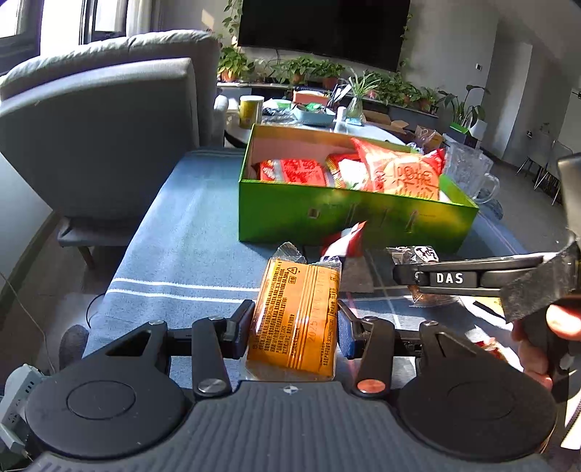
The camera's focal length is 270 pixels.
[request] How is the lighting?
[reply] Bright and even, indoors
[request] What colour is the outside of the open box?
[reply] Green
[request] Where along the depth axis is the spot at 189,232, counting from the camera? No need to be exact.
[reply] 257 mm
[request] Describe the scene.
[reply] A black gripper is in front of a table with a blue-grey covering, with an orange packet in a clear wrapper near its jaws. An open box holding red and orange packets sits on the table, and another black gripper device reaches in from the right. Behind are a grey upholstered seat, potted plants and a dark screen on the wall.
